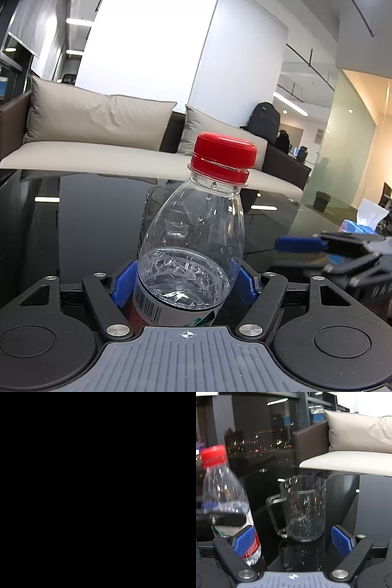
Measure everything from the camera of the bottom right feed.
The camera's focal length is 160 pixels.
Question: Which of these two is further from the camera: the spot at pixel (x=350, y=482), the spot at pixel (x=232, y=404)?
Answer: spot at pixel (x=232, y=404)

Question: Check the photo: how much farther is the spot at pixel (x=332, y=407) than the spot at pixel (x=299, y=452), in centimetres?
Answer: 174.6

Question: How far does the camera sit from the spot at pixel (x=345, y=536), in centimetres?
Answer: 10.2

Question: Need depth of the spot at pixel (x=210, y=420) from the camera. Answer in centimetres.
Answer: 111.1

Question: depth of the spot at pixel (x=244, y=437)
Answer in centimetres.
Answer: 154.5

